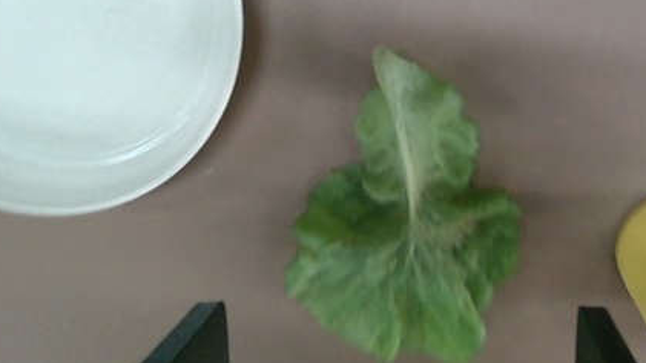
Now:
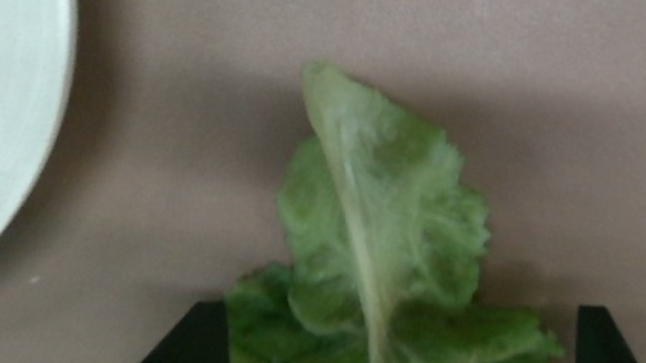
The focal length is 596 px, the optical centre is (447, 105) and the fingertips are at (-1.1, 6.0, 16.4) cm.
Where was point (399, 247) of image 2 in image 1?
[427, 151]
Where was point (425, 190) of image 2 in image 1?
[442, 118]
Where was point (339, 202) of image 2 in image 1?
[393, 125]
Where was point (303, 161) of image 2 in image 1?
[370, 102]
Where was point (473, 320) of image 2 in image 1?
[469, 195]
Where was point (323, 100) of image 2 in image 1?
[384, 68]
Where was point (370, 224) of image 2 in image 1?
[410, 138]
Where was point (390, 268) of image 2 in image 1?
[422, 163]
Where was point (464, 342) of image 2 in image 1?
[463, 205]
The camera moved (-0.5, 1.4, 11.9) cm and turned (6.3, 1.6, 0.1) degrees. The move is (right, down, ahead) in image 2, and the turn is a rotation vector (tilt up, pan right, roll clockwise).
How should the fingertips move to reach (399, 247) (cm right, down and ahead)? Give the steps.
Match in image 1: (427, 151)
Lens distortion: small
With the camera's turn undone = (427, 151) rotated by (-6.3, -1.6, -0.1) degrees = (410, 218)
Parallax in y = 218 - 247 = -29 px
Pixels from centre = 218 - 105 = 113 px
Depth = (focal length * move down - pixels from centre * move ahead) / parallax = (596 * 1.4 - 113 * 11.9) / (-29) = (834.4 - 1344.7) / (-29) = -510.3 / (-29) = 17.6 cm
Right of the camera = (x - centre x) * depth / focal length = (399 - 447) * 17.6 / 596 = -1.4 cm
Down from the camera = (y - centre y) * depth / focal length = (247 - 105) * 17.6 / 596 = 4.2 cm
Offset = (right, down, depth) - fingertips = (-1.4, 4.2, 17.6) - (-1.1, 6.0, 16.4) = (-0.3, -1.8, 1.2) cm
Would the fingertips close on that exact spot? maybe
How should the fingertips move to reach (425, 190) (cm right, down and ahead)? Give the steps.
Match in image 1: (442, 118)
Lens distortion: small
With the camera's turn undone = (442, 118) rotated by (-6.3, -1.6, -0.1) degrees = (425, 184)
Parallax in y = 184 - 190 = -6 px, too small to triangulate
Depth by eye: about 16.7 cm
Right of the camera = (x - centre x) * depth / focal length = (425 - 447) * 16.7 / 596 = -0.6 cm
Down from the camera = (y - centre y) * depth / focal length = (190 - 105) * 16.7 / 596 = 2.4 cm
Offset = (right, down, depth) - fingertips = (-0.6, 2.4, 16.7) - (-1.1, 6.0, 16.4) = (0.5, -3.6, 0.3) cm
Would the fingertips close on that exact spot? no
